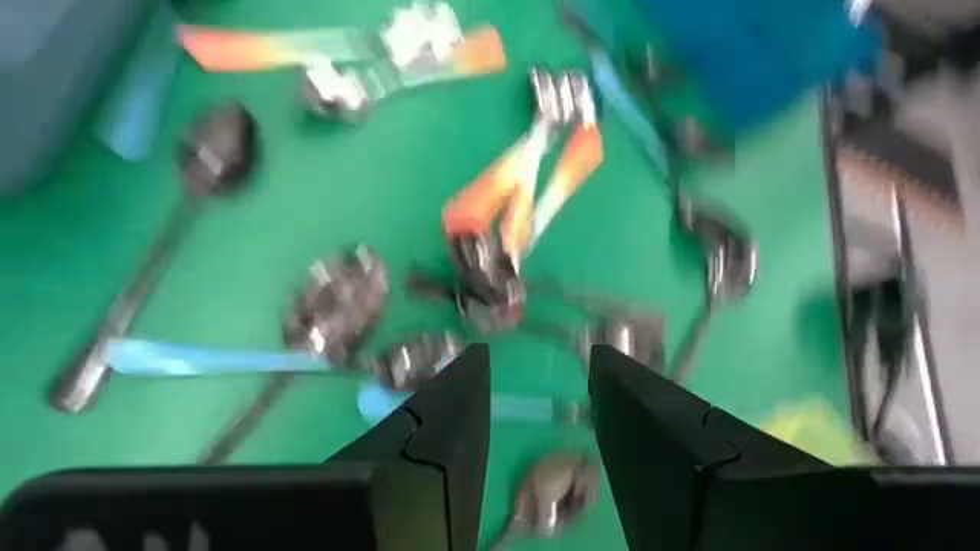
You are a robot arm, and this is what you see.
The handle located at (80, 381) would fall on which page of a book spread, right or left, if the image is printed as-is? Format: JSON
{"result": "left"}

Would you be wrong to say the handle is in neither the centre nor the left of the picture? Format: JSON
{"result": "yes"}

